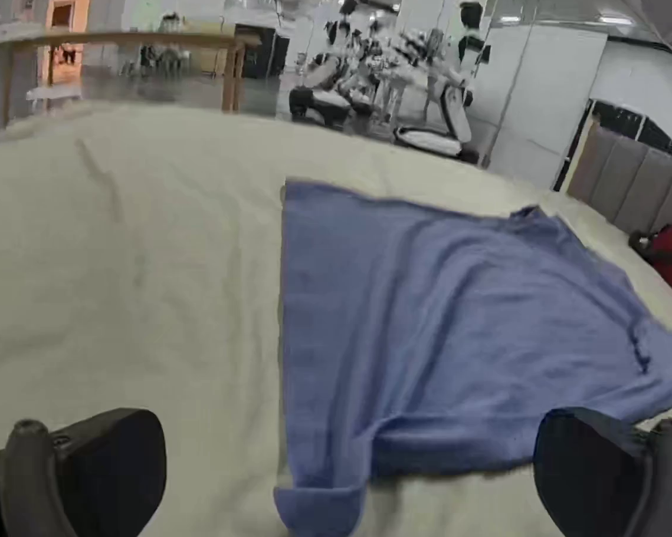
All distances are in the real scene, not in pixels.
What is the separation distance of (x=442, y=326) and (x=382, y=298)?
0.208 feet

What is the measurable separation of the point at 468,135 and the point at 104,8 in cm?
689.8

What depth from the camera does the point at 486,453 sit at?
193 millimetres

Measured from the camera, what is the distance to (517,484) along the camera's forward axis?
17.9cm

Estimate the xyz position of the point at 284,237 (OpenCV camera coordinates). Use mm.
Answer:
(-59, -35, 379)

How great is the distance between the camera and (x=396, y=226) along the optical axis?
45.8cm

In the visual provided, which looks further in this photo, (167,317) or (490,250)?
(490,250)

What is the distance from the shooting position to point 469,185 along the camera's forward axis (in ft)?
2.827

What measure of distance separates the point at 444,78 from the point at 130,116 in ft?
7.420

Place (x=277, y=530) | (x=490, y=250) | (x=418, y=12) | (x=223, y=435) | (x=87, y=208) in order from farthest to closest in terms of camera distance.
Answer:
(x=418, y=12), (x=490, y=250), (x=87, y=208), (x=223, y=435), (x=277, y=530)

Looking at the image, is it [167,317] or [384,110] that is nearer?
[167,317]

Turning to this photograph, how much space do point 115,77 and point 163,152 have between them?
6.747m

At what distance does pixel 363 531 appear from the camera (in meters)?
0.146

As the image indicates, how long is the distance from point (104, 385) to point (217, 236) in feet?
0.699

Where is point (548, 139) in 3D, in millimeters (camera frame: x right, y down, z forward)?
(1947, -1163, 2511)

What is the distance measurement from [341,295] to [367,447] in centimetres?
15.0

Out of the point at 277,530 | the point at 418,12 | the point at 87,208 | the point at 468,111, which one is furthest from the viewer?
the point at 418,12

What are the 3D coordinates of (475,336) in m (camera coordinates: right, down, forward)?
(0.134, 0.067, 0.301)

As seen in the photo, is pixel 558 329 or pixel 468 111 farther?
pixel 468 111

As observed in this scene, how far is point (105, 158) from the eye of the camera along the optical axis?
19.01 inches

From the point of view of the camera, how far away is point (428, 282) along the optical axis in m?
0.356

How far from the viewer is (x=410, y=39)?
1.992 meters

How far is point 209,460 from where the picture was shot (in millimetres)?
162
